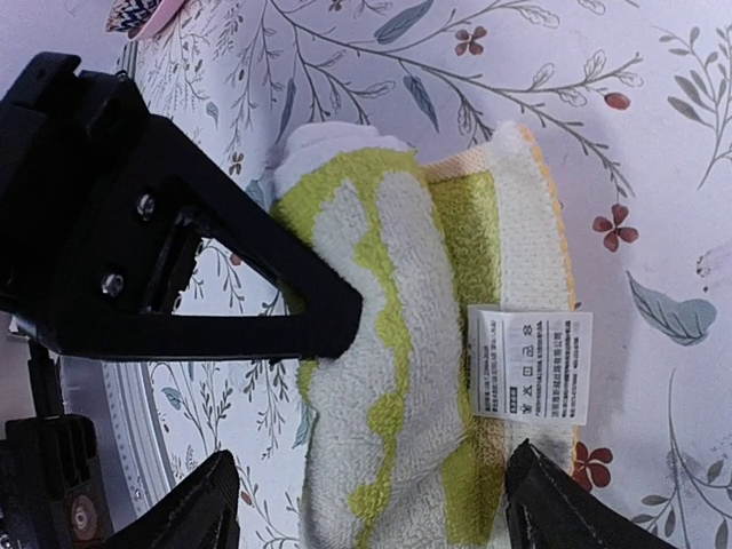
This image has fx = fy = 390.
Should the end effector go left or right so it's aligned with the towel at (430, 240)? right
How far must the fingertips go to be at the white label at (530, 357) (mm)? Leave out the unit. 50
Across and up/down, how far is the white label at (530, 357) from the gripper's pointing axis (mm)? right 40, up 28
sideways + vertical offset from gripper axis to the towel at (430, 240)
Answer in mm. right 15, up 52
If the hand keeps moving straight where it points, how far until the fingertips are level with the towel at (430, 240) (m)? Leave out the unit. 0.031
